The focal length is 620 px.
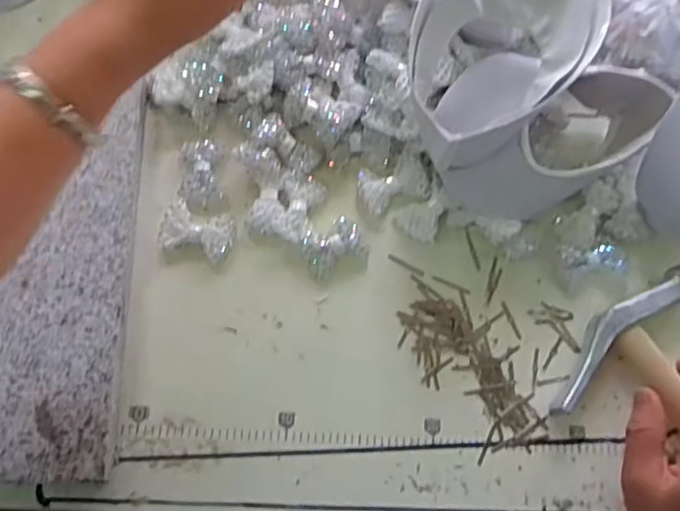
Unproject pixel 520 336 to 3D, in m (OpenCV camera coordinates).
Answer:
(0.129, 0.058, 0.454)

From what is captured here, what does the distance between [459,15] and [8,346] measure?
37.1 centimetres

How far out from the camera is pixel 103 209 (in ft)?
1.39

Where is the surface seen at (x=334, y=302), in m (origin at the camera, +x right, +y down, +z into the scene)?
(-0.005, 0.034, 0.447)

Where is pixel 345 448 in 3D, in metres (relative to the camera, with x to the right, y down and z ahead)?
(0.004, 0.129, 0.413)

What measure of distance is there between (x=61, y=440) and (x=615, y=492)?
14.13 inches

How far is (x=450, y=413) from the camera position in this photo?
42.9 centimetres

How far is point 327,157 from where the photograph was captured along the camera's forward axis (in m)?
0.48

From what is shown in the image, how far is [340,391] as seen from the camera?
425mm

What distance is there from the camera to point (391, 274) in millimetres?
460

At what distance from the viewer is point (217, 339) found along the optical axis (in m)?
0.43

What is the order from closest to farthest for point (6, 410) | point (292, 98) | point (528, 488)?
point (6, 410), point (528, 488), point (292, 98)

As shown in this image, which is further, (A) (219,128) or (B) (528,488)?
(A) (219,128)

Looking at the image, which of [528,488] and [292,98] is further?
[292,98]

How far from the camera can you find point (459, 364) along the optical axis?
0.44m

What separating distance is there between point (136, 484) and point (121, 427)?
0.04 metres

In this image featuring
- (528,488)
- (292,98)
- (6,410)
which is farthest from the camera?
(292,98)

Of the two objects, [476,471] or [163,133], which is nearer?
[476,471]

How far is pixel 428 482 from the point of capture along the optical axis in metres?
0.41

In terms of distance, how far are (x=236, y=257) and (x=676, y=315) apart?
1.057 feet

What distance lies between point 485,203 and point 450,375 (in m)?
0.16

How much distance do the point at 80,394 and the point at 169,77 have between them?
244mm

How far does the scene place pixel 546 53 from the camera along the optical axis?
0.44 m
